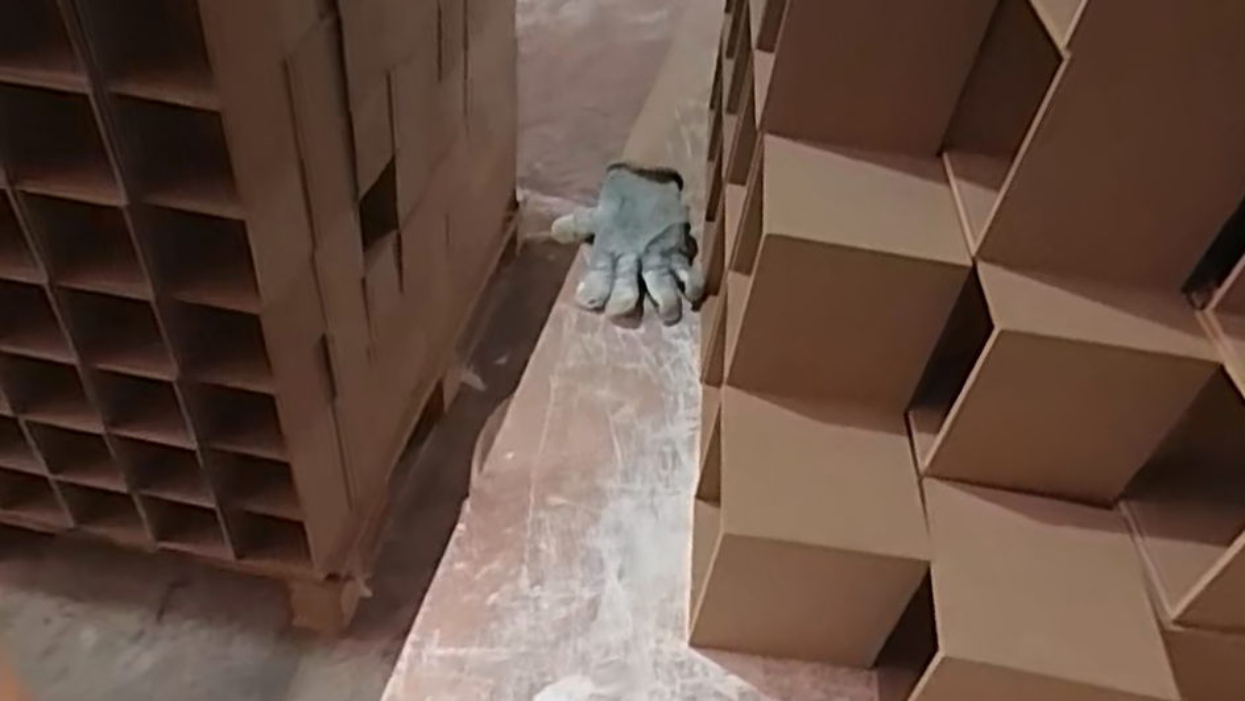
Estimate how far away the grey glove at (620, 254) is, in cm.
79.2
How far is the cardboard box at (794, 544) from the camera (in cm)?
52.5
